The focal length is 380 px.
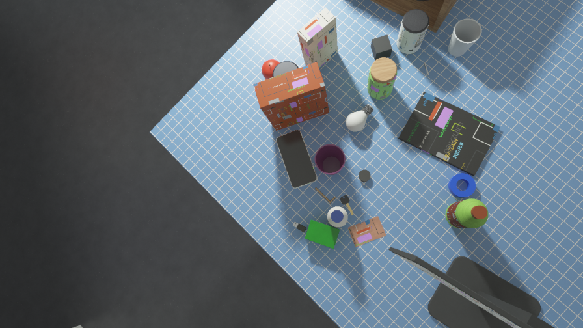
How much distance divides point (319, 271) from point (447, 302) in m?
0.320

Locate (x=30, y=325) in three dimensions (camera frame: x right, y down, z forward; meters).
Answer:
(-1.329, 0.822, 1.922)

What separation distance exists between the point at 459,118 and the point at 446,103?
5.3cm

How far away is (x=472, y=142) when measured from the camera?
3.218 ft

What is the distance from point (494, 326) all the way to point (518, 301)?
8.3 cm

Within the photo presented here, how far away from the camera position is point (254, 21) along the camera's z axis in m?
2.041

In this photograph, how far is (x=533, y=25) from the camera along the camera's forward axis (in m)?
1.022

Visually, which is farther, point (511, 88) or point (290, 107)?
point (511, 88)

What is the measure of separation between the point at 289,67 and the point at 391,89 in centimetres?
27.5

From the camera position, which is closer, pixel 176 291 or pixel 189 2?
pixel 176 291

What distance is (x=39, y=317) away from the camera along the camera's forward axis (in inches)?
75.70

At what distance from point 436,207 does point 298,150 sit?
394 millimetres

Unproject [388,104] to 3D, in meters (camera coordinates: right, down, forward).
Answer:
(0.269, -0.165, 1.041)

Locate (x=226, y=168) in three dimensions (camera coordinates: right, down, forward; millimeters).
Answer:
(-187, 14, 1077)

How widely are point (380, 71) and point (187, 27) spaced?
4.962 feet

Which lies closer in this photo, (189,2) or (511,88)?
(511,88)

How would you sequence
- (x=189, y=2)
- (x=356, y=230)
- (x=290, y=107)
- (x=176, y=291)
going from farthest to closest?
(x=189, y=2) > (x=176, y=291) > (x=356, y=230) > (x=290, y=107)

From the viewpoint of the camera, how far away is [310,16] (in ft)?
3.682

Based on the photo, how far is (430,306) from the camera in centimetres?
92.7

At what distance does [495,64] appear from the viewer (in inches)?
40.07

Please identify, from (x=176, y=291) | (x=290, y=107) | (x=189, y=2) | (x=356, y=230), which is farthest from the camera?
(x=189, y=2)

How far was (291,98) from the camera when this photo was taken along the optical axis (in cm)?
87.8

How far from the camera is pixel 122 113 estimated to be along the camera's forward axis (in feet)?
6.757
